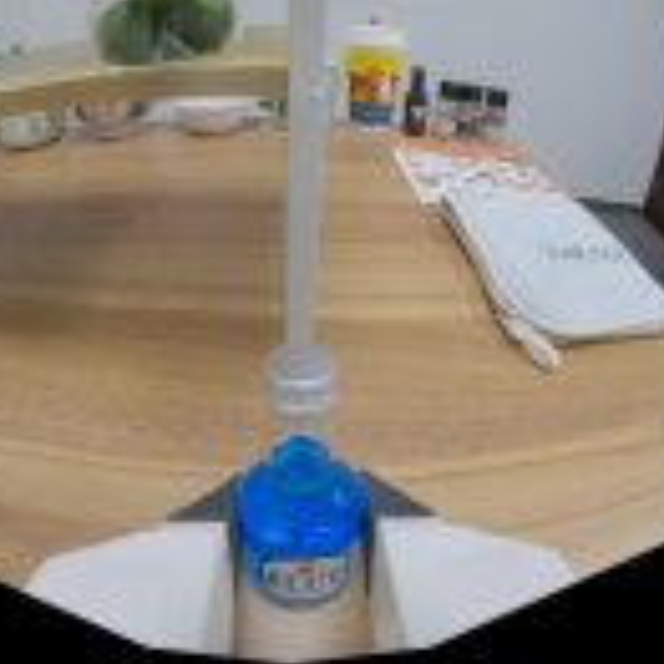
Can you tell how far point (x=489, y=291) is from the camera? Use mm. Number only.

300

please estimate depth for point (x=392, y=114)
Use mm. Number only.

554

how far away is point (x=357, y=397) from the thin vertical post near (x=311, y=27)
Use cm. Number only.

17.7

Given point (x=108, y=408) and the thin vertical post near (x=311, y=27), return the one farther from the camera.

point (x=108, y=408)

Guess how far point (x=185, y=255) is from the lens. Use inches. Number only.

12.4

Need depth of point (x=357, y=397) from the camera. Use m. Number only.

0.233

